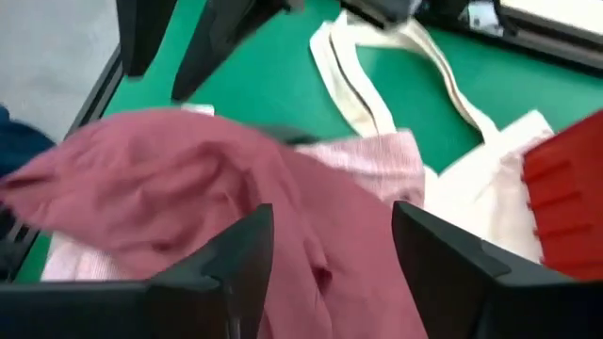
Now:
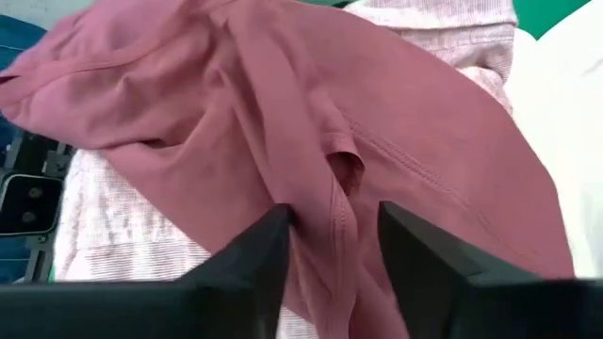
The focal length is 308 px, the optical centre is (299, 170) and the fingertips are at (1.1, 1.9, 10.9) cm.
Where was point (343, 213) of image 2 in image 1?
[322, 313]
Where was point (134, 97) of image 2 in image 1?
[148, 207]
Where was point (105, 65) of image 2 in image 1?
[125, 179]
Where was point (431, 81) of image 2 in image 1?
[373, 213]
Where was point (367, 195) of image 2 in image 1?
[334, 299]
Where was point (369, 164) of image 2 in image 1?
[335, 275]
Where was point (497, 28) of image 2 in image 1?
[414, 177]
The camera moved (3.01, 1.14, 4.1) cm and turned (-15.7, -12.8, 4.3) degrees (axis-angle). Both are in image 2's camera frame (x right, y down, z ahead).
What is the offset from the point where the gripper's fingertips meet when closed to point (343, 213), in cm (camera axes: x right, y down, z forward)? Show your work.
In image 1: (322, 313)
Lens distortion: small
With the camera's turn undone = (322, 313) rotated by (15.7, 12.8, -4.3) degrees = (396, 219)
Parallax in x = 396 - 343 = 53 px
Pixels from centre = 396 - 299 = 97 px
Depth = (focal length * move right - pixels from centre * move ahead) / parallax = (308 * 3.01 - 97 * 4.1) / 53 = (927.08 - 397.7) / 53 = 529.38 / 53 = 10.0 cm
Right of the camera = (x - centre x) * depth / focal length = (343 - 299) * 10.0 / 308 = 1.4 cm
Down from the camera = (y - centre y) * depth / focal length = (213 - 170) * 10.0 / 308 = 1.4 cm
From the fingertips = (right, down, depth) - fingertips = (1.4, 1.4, 10.0) - (1.1, 1.9, 10.9) = (0.3, -0.5, -0.9) cm
Between the fingers? yes
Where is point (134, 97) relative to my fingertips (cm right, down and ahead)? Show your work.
In image 1: (148, 207)
Lens distortion: small
With the camera's turn undone = (148, 207) rotated by (15.7, 12.8, -4.3) degrees = (226, 130)
Parallax in x = 226 - 134 = 92 px
Pixels from centre = 226 - 299 = -73 px
Depth = (focal length * move right - pixels from centre * move ahead) / parallax = (308 * 3.01 - (-73) * 4.1) / 92 = (927.08 - (-299.3)) / 92 = 1226.38 / 92 = 13.3 cm
Right of the camera = (x - centre x) * depth / focal length = (134 - 299) * 13.3 / 308 = -7.1 cm
Down from the camera = (y - centre y) * depth / focal length = (97 - 170) * 13.3 / 308 = -3.2 cm
From the fingertips = (right, down, depth) - fingertips = (-7.1, -3.2, 13.3) - (1.1, 1.9, 10.9) = (-8.2, -5.1, 2.4) cm
Between the fingers? no
